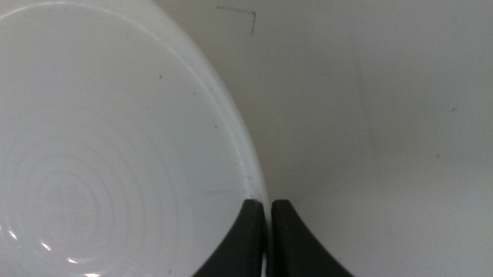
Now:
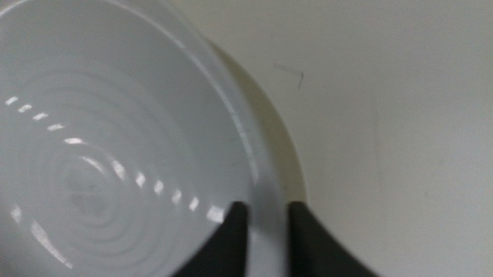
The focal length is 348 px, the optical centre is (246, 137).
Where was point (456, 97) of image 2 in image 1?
[467, 23]
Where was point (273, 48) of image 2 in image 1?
out of view
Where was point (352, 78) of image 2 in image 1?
[326, 20]
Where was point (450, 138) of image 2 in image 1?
[465, 80]
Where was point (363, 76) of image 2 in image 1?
[339, 15]
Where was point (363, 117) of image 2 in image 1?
[347, 68]
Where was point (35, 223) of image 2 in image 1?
out of view
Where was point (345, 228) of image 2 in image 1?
[343, 210]
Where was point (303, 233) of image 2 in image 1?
on the gripper
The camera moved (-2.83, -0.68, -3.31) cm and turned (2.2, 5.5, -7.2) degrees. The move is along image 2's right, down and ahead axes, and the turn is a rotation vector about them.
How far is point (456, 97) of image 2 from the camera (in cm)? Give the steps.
In image 1: (467, 23)
Lens distortion: small
With the camera's turn undone = (467, 23) rotated by (-2.2, -5.5, 7.2) degrees = (432, 68)
Disparity in y = 68 - 97 = -29 px
Pixels from centre = 68 - 137 = -69 px
Depth = (focal length × move down - pixels from centre × move ahead) / disparity = (348 × (-0.68) - (-69) × (-3.31)) / (-29) = (-236.64 - 228.39) / (-29) = -465.03 / (-29) = 16.0 cm
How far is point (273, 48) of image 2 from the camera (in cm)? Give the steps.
In image 1: out of view, so can't triangulate
Depth by eye ≈ 17.0 cm
